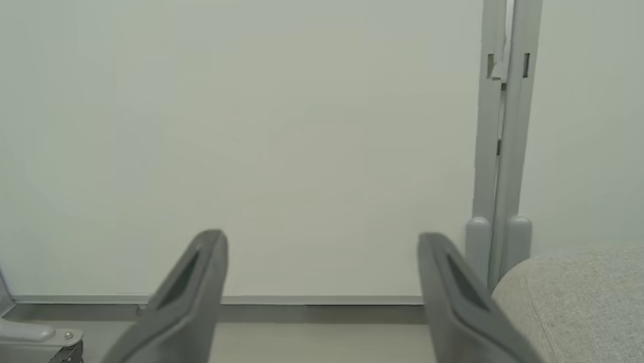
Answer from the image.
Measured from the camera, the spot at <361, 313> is 96.8 cm away.
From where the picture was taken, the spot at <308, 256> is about 87.1 cm away.
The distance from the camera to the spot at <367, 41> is 72.7 cm.
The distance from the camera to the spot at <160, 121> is 80.2 cm.
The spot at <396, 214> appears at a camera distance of 82.3 cm.
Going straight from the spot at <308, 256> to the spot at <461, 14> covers 46.8 cm.
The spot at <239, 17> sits 73.0 cm from the camera.
